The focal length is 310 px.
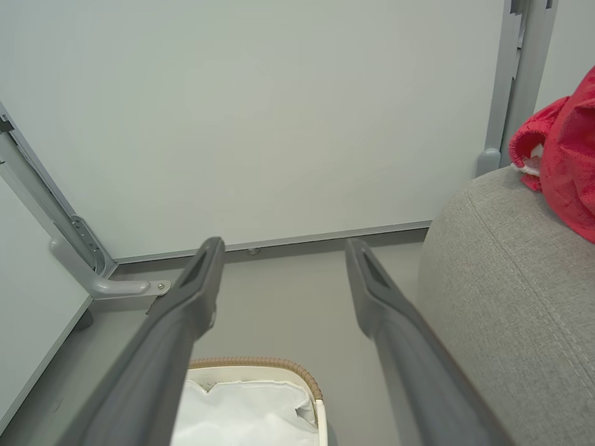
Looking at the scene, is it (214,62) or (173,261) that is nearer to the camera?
(214,62)

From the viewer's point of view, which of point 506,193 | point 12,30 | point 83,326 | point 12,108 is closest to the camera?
point 506,193

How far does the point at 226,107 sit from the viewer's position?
587 millimetres

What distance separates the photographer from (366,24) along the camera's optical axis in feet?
1.667

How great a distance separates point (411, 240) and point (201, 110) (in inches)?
23.14

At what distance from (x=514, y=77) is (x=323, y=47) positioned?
1.138 ft

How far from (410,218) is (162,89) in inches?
23.86

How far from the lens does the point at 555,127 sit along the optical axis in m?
0.277

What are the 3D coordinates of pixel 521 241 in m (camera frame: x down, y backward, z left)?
(0.017, -0.283, -0.200)

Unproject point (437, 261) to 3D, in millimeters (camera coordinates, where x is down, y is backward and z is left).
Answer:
(47, -383, -170)

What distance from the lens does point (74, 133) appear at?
24.38 inches

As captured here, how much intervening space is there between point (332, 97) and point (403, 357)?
576mm

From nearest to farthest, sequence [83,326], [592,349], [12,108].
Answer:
[592,349]
[12,108]
[83,326]

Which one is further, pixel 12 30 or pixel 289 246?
pixel 289 246

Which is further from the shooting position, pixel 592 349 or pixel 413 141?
pixel 413 141

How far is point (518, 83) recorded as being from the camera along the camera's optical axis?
56.0 centimetres

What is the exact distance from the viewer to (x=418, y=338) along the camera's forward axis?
0.234 feet

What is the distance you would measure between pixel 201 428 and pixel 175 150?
1.723 ft

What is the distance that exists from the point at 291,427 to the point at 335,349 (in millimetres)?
183

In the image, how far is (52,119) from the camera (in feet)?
1.967

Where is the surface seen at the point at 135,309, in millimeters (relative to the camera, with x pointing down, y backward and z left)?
(232, -775, 433)

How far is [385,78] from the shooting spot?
55.6cm

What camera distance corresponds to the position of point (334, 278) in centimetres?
74.0
